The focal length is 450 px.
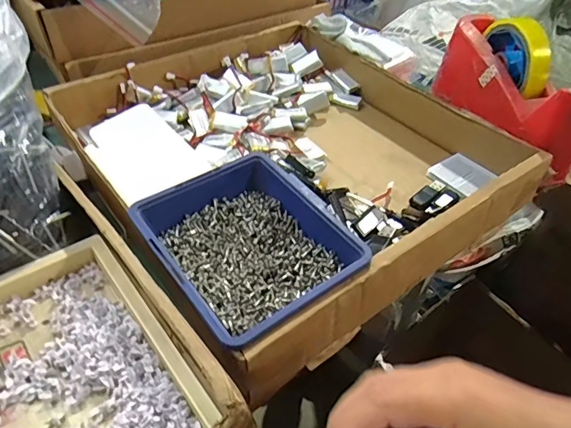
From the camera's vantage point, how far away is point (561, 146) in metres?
0.42

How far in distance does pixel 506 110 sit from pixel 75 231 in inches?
16.72

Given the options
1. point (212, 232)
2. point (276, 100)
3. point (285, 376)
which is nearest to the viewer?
point (285, 376)

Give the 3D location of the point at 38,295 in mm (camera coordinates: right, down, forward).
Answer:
(-183, 60, 334)

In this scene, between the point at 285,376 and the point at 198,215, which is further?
the point at 198,215

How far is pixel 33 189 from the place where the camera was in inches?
13.65

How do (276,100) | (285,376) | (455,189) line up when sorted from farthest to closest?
1. (276,100)
2. (455,189)
3. (285,376)

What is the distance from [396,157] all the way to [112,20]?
1.083ft

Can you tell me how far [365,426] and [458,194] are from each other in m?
0.29

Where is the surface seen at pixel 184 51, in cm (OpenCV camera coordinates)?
(-12.0, -19.3, 53.9)

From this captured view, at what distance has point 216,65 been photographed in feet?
1.83

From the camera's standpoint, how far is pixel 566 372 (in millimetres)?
757

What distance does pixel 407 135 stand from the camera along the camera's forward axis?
535 mm

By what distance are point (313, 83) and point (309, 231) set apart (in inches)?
11.00

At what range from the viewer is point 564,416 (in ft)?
0.72

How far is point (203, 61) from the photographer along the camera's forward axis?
54.9 cm

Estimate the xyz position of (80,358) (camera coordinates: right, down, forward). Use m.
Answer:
(-0.132, 0.093, 0.290)

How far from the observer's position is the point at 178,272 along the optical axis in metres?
0.29

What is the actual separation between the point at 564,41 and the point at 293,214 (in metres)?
1.22

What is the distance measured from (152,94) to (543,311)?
78.9 cm

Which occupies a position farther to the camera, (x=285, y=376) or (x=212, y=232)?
(x=212, y=232)

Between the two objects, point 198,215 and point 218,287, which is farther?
point 198,215

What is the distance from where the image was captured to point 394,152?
1.642ft
